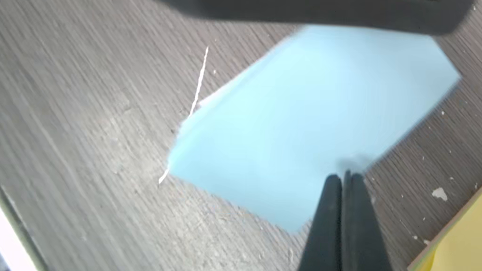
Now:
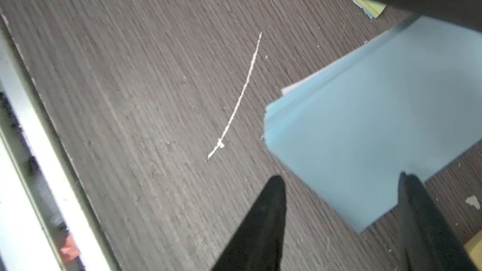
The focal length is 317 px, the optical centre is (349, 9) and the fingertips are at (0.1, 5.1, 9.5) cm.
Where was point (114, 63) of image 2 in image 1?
[53, 97]
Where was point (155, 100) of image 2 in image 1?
[99, 130]
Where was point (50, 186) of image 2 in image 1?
out of view
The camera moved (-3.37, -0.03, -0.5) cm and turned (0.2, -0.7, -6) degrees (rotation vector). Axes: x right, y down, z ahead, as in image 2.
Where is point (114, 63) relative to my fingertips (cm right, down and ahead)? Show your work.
In image 1: (53, 97)
Lens distortion: small
Corrected for the turn = (53, 97) rotated by (-0.2, 0.7, 6) degrees = (52, 66)
Disparity in x = 52 - 114 = -62 px
Pixels from centre = 52 - 349 = -297 px
Depth = (focal length * move right - pixels from centre * move ahead) / disparity = (317 * (-3.37) - (-297) * (-0.5)) / (-62) = (-1068.29 - 148.5) / (-62) = -1216.79 / (-62) = 19.6 cm
Right of the camera ~ -14.5 cm
Down from the camera ~ 3.2 cm
From the fingertips = (right, down, depth) - fingertips = (-14.5, 3.2, 19.6) - (0.1, 5.1, 9.5) = (-14.6, -1.9, 10.1) cm
Would closing now pinch that exact spot? no
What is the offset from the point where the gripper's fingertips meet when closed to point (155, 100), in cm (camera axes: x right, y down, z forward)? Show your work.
In image 1: (99, 130)
Lens distortion: small
Corrected for the turn = (99, 130) rotated by (-0.2, 0.7, 6) degrees = (94, 104)
Disparity in x = 94 - 155 = -61 px
Pixels from centre = 94 - 349 = -255 px
Depth = (focal length * move right - pixels from centre * move ahead) / disparity = (317 * (-3.37) - (-255) * (-0.5)) / (-61) = (-1068.29 - 127.5) / (-61) = -1195.79 / (-61) = 19.6 cm
Right of the camera ~ -11.9 cm
Down from the camera ~ 5.3 cm
From the fingertips = (right, down, depth) - fingertips = (-11.9, 5.3, 19.6) - (0.1, 5.1, 9.5) = (-12.0, 0.2, 10.1) cm
Would closing now pinch that exact spot? no
